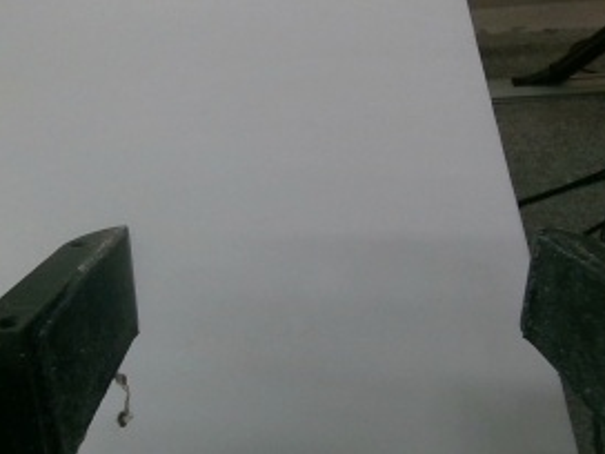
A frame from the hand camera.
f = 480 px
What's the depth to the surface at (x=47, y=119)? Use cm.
24.4
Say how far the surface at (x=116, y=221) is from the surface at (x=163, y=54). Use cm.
13.3
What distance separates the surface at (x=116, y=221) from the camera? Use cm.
18.4
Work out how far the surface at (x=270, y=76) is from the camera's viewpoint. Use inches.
9.4
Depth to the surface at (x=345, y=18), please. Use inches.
10.6
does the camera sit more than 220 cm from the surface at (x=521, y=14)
no
